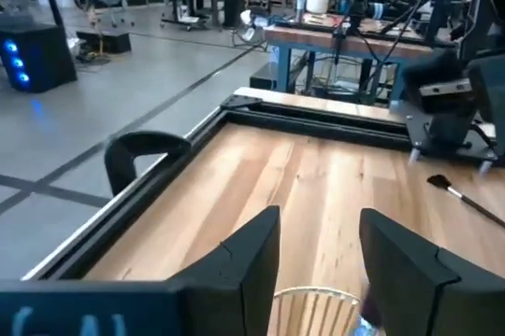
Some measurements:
> How far away is the smaller brush from the hand's fingertips (m)? Roughly is fine. Digits only.
0.35
